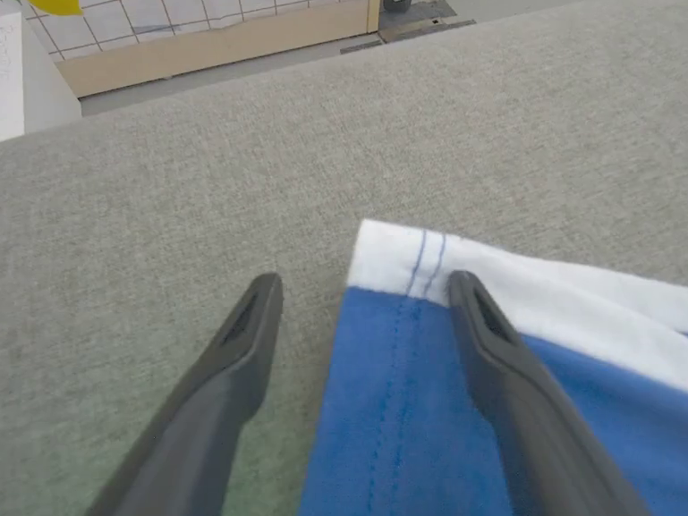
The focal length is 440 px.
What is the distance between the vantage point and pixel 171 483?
62 millimetres

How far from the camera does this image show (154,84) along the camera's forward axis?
64.6cm

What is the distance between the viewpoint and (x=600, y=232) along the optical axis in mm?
136

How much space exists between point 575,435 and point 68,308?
12.5cm

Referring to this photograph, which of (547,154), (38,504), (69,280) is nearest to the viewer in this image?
(38,504)

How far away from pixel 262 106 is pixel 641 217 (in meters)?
0.138

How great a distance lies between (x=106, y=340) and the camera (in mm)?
116

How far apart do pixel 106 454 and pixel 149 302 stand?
0.039 m

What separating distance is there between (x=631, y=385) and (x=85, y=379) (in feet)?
0.450

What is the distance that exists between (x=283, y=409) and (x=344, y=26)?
67.7cm

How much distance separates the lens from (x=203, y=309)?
0.396 feet

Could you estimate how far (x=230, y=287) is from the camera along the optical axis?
124 mm

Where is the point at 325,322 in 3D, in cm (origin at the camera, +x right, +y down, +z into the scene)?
(-0.5, 1.7, 11.9)

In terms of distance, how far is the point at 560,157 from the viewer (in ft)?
0.505

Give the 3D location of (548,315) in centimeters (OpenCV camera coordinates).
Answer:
(5.5, 1.5, 11.6)

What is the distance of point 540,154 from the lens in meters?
0.154

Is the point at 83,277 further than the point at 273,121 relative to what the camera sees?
No

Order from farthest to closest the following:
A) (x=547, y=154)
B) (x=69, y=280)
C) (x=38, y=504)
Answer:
(x=547, y=154)
(x=69, y=280)
(x=38, y=504)

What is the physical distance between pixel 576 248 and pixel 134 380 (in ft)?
0.429

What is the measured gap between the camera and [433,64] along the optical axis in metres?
0.182

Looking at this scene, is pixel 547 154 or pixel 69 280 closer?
pixel 69 280

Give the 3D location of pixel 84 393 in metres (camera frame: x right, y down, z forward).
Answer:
(-0.065, 0.034, 0.109)

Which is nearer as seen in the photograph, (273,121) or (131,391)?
(131,391)
